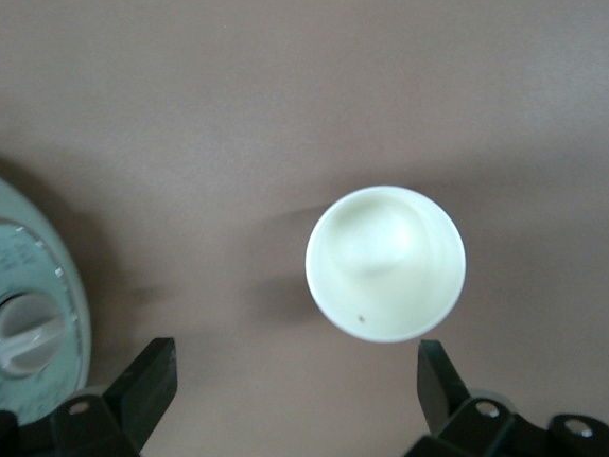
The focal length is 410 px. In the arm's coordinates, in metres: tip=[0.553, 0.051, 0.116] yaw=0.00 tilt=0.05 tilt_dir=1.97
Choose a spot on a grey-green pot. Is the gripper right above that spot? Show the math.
Grey-green pot: at (23, 319)
Where the gripper would land: (311, 289)
Offset right in the picture ≈ -0.137 m
Offset up in the picture ≈ 0.008 m, after correcting for the viewing angle (in raw pixels, the point is below the landing spot)
Picture right, in the arm's axes = (cos(yaw), sin(yaw)) = (cos(0.00), sin(0.00)) = (1.000, 0.000)
Picture up, in the arm's axes = (-sin(yaw), cos(yaw)) = (0.000, 1.000)
Move = offset right × picture right + offset up × picture up = -0.137 × (1.000, 0.000) + 0.008 × (0.000, 1.000) = (-0.137, 0.008) m
Goal = tip + move = (0.553, 0.051) + (-0.137, 0.008) = (0.416, 0.059) m
Length of the move = √((-0.137)² + 0.008²) = 0.137 m
Lined up (within 0.02 m)? 0.137 ≥ 0.02, so no
